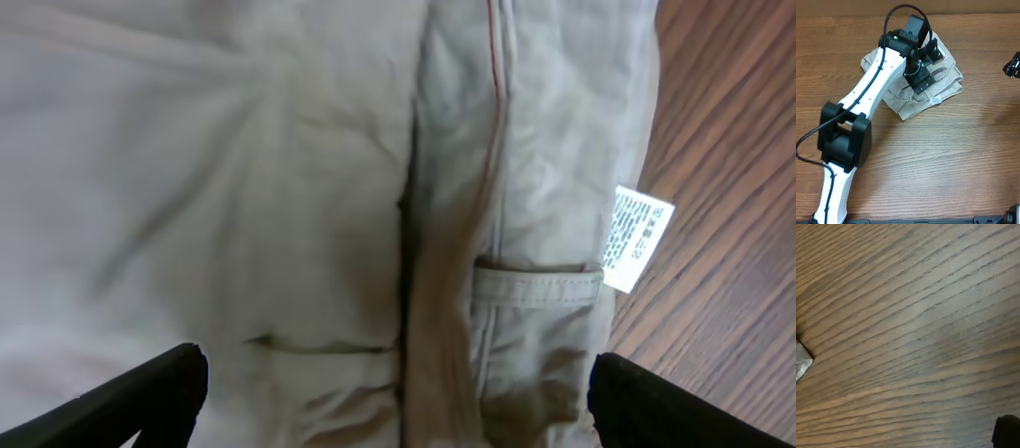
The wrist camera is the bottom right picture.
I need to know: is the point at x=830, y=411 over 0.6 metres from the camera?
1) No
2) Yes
1
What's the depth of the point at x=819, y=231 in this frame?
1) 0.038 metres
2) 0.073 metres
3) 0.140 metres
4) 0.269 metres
4
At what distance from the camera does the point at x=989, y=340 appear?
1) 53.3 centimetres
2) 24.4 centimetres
2
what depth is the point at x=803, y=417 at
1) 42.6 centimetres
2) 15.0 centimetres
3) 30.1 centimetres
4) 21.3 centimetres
3
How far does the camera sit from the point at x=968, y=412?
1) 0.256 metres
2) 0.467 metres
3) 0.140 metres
1
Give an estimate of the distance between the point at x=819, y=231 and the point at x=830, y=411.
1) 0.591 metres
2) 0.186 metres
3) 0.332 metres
2
